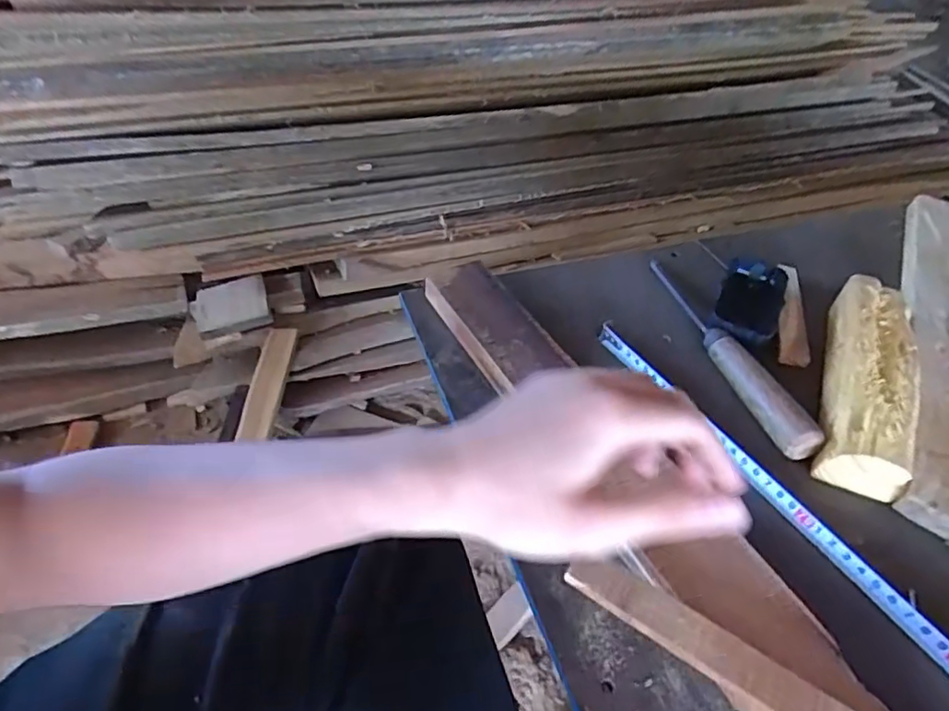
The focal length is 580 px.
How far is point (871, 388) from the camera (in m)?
0.433
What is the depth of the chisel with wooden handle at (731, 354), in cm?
47.9
